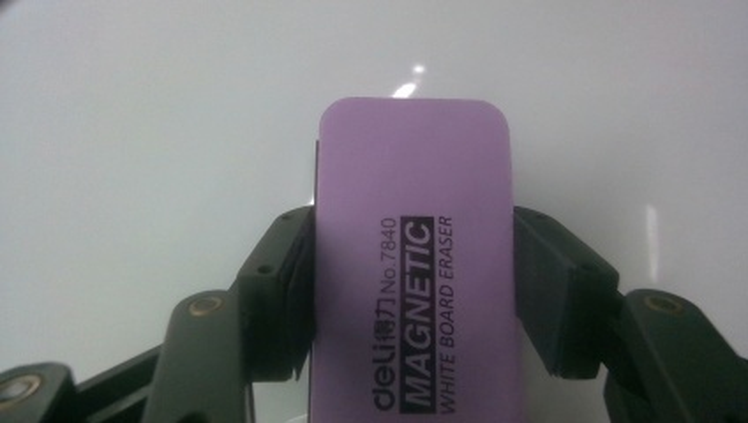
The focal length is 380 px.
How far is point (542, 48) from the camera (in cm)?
18.6
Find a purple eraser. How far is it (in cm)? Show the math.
Position in the image: (417, 348)
Opposite edges: (316, 260), (512, 260)
Span in the image = 512 - 316 = 196 px
Real span ~ 4.7 cm
Depth = focal length * real span / span in the image = 380 * 4.7 / 196 = 9.1 cm
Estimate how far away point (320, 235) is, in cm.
9.4
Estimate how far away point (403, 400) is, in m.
0.088
